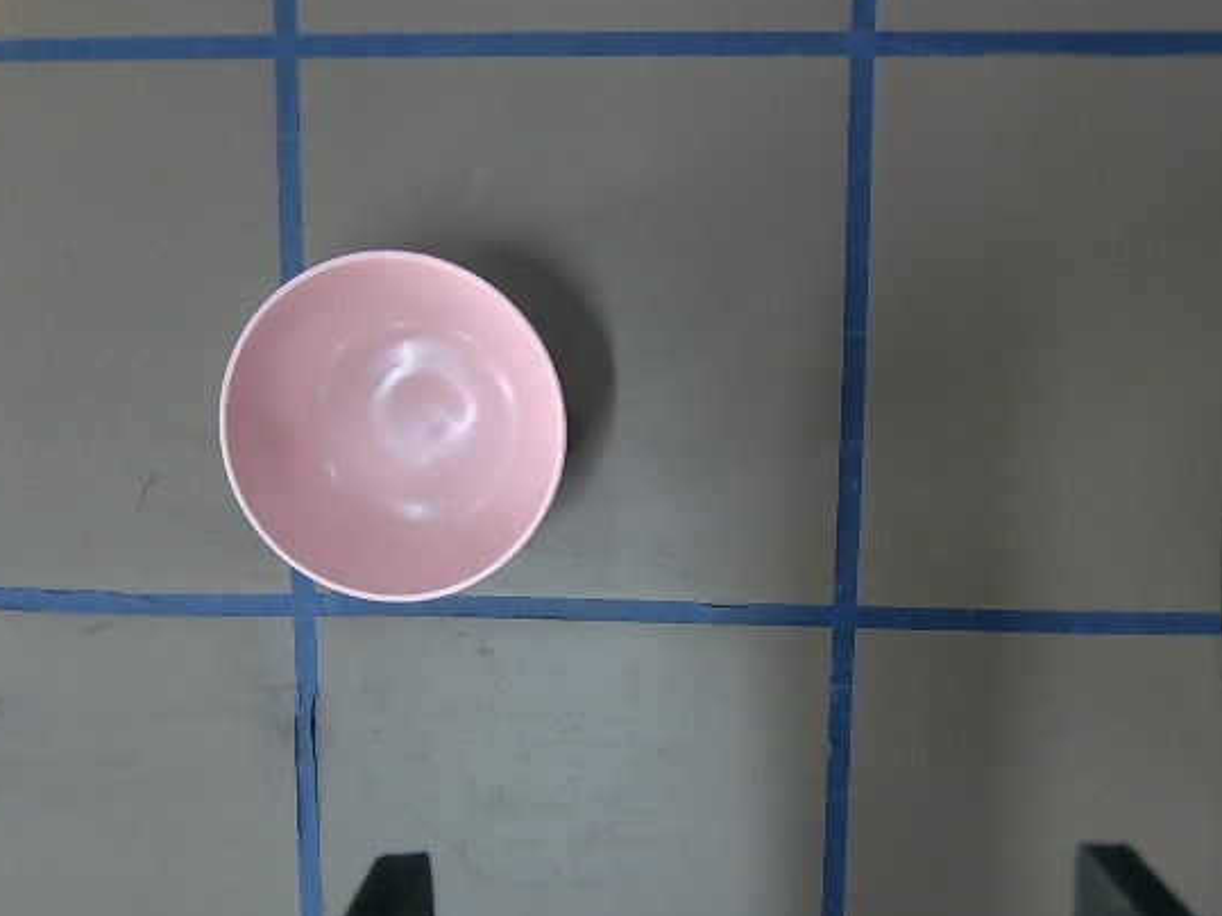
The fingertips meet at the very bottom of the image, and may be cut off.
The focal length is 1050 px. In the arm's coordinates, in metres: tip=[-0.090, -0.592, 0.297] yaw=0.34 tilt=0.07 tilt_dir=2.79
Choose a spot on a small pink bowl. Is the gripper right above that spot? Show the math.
Small pink bowl: at (393, 416)
Where the gripper would land: (733, 580)
Offset right in the image ≈ -0.144 m
Offset up in the image ≈ 0.074 m
Image right, in the arm's axes = (cos(yaw), sin(yaw)) = (cos(0.34), sin(0.34)) = (0.943, 0.333)
Image up, in the arm's axes = (-sin(yaw), cos(yaw)) = (-0.333, 0.943)
Move = offset right * image right + offset up * image up = -0.144 * (0.943, 0.333) + 0.074 * (-0.333, 0.943) = (-0.160, 0.022) m
Goal = tip + move = (-0.090, -0.592) + (-0.160, 0.022) = (-0.250, -0.570) m
Distance to move = sqrt((-0.160)^2 + 0.022^2) = 0.162 m
Lined up (within 0.02 m)? 0.162 >= 0.02, so no
